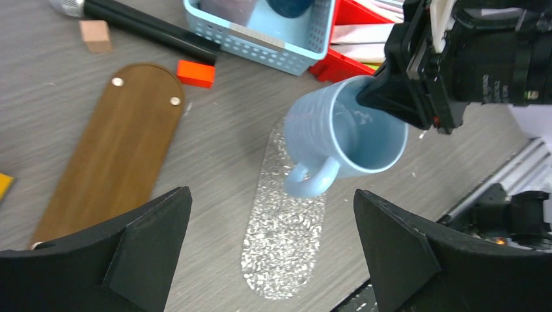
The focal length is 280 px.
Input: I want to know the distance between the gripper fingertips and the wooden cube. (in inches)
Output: roughly 14.6 inches
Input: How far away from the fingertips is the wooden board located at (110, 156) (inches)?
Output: roughly 11.4 inches
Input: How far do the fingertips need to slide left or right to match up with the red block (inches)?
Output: 4.5 inches left
